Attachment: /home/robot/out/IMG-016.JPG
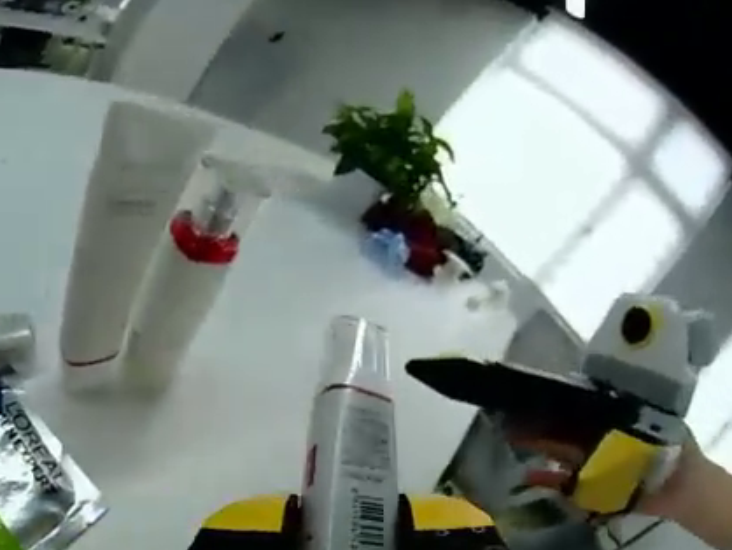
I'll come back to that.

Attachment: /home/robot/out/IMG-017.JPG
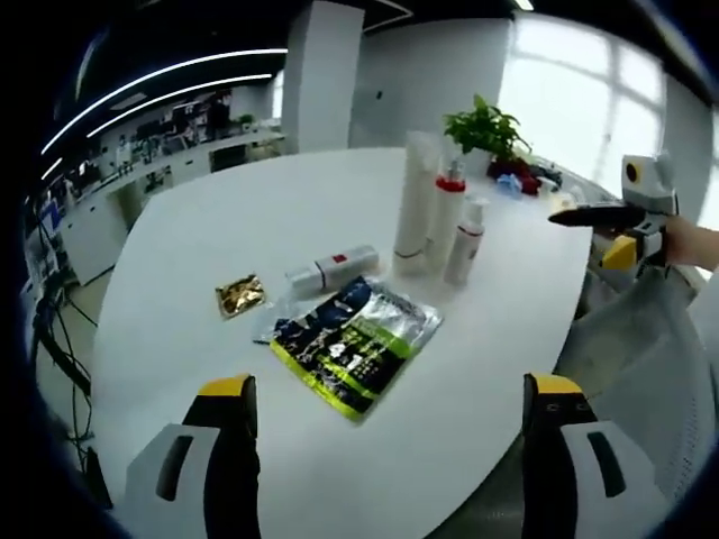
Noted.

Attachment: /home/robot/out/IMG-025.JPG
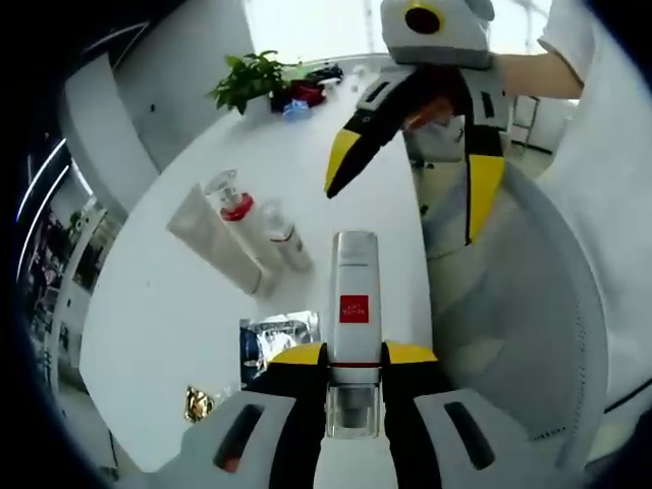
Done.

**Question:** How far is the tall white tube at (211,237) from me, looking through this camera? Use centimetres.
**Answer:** 19.1

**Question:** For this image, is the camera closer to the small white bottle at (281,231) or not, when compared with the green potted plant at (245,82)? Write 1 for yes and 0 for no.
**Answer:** 1

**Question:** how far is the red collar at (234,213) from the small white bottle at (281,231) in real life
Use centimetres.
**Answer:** 6.1

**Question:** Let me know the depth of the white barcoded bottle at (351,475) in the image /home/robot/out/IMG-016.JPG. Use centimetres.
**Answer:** 10.2

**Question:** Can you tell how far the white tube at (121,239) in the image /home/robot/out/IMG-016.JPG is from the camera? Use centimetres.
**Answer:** 15.1

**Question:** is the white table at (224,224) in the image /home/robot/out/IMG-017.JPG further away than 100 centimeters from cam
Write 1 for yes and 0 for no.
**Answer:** 0

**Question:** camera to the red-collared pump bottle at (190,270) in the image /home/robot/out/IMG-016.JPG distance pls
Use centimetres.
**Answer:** 18.9

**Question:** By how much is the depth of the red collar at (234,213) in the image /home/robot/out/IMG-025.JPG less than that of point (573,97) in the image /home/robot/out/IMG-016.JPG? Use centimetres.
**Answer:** 166.5

